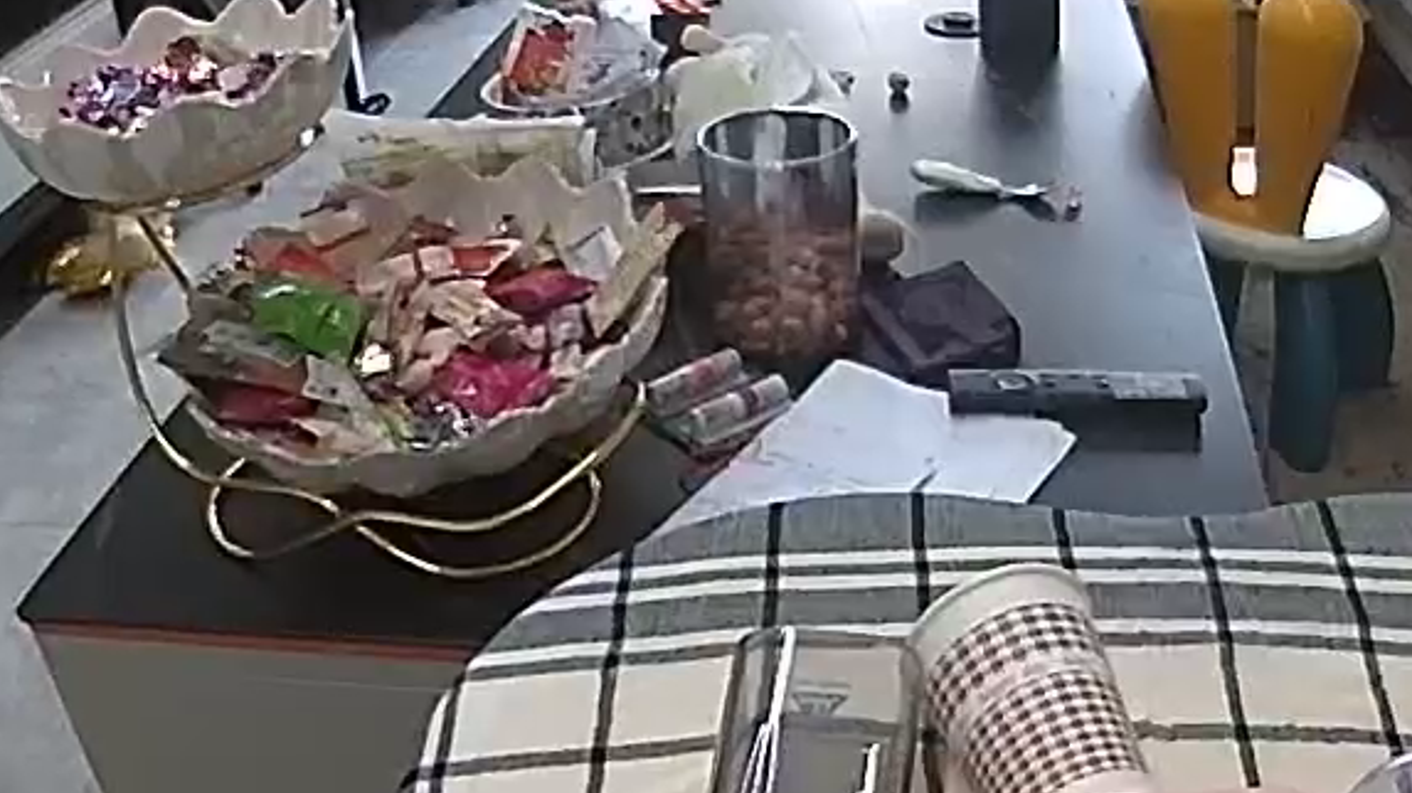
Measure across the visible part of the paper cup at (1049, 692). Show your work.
Real size ≈ 6.1 cm
Edge pixels: (940, 732), (1111, 670)
Apparent size = sqrt((1111 - 940)^2 + (732 - 670)^2) = 182 px
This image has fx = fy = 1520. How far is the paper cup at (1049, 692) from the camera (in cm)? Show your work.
Depth = focal length * real size / apparent size = 1520 * 6.1 / 182 = 50.9 cm
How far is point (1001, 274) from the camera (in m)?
1.01
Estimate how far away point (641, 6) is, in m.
1.52
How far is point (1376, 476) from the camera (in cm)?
141.6
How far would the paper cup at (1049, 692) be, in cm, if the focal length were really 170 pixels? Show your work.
Depth = focal length * real size / apparent size = 170 * 6.1 / 182 = 5.7 cm
